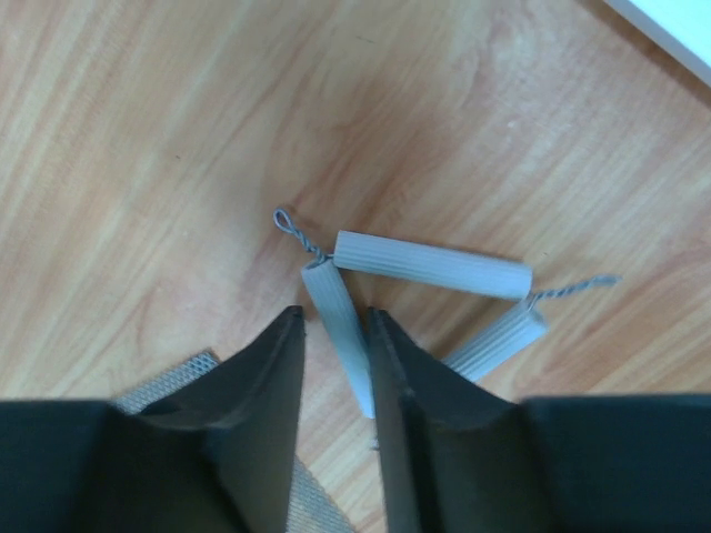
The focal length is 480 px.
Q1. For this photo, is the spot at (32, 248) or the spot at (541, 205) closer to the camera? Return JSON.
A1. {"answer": "spot at (541, 205)"}

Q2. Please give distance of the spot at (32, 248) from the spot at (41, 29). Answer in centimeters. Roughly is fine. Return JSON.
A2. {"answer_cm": 7}

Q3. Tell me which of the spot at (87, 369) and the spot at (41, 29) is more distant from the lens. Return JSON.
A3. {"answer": "spot at (87, 369)"}

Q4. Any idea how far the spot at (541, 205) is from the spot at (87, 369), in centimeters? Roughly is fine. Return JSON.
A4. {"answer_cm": 16}

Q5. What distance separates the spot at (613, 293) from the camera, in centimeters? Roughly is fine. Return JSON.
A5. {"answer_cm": 14}

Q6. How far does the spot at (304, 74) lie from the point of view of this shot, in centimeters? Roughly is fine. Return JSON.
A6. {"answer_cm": 12}

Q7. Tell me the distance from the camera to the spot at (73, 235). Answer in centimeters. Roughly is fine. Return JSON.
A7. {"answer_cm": 15}

